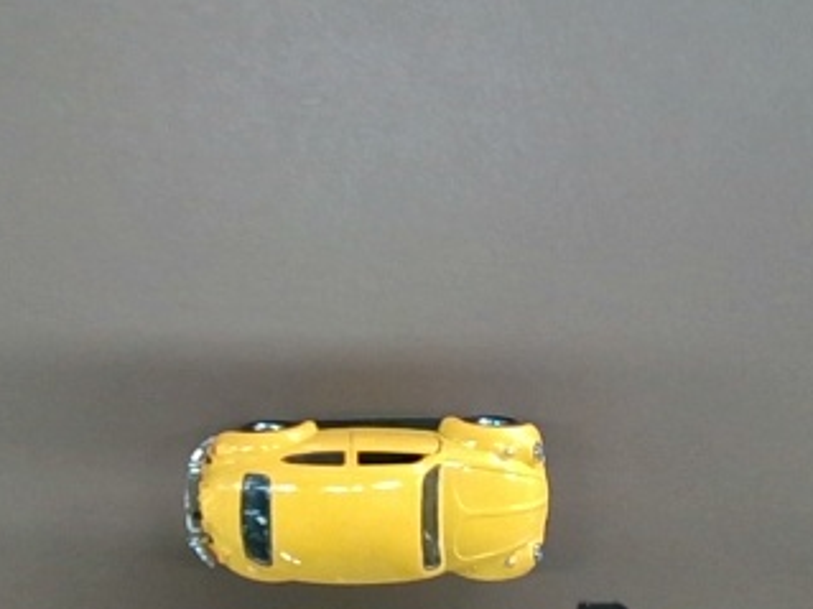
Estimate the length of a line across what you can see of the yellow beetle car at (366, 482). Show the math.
Physical span ≈ 4.6 cm
Edges: (365, 421), (368, 582)
Span in the image = √((368 - 365)² + (582 - 421)²) = 161 px
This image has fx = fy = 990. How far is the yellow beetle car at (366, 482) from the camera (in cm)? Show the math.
Distance = focal length · physical span / span in the image = 990 · 4.6 / 161 = 28.3 cm
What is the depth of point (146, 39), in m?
0.306
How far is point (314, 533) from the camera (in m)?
0.278
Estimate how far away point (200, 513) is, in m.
0.299
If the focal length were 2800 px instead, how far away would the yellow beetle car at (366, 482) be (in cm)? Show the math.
Distance = focal length · physical span / span in the image = 2800 · 4.6 / 161 = 80.0 cm
